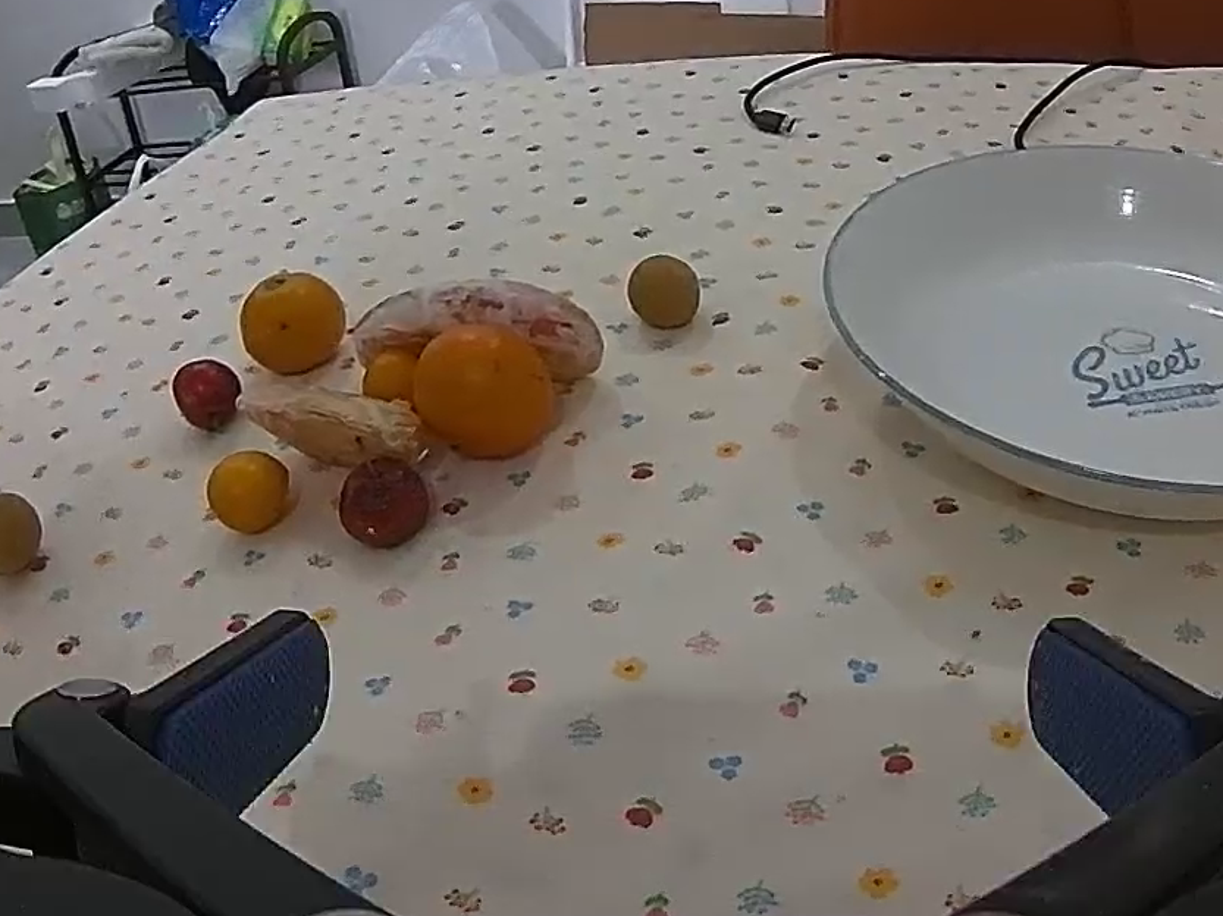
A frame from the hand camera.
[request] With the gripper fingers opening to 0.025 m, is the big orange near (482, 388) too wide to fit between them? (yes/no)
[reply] yes
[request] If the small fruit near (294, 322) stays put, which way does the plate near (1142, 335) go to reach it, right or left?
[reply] left
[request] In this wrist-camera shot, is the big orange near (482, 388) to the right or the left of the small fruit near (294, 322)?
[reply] right
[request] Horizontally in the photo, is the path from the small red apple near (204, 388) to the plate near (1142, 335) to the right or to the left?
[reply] right
